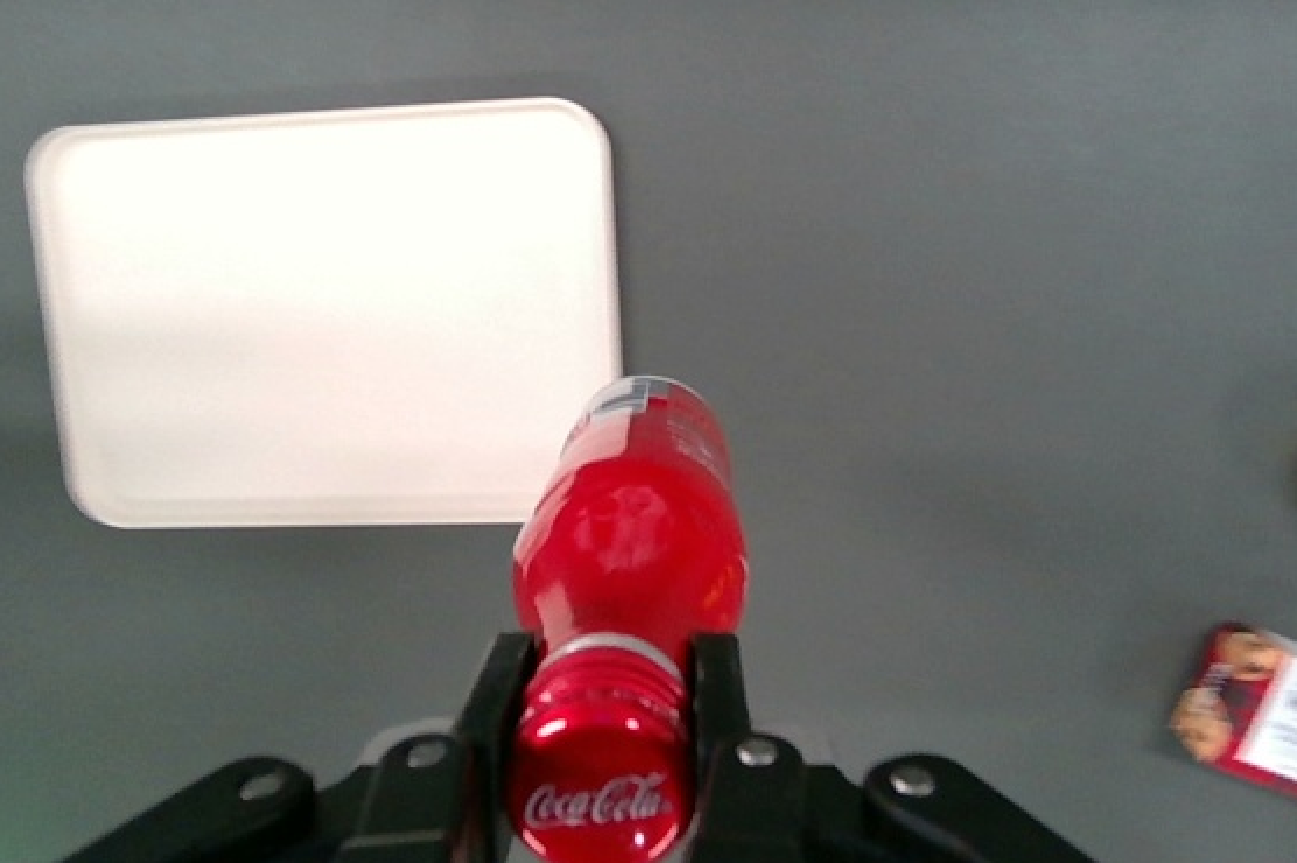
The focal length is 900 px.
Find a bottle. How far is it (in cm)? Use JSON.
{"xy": [631, 553], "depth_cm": 16.3}
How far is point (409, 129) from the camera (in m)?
0.557
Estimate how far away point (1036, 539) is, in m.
0.568
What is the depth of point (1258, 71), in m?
0.522
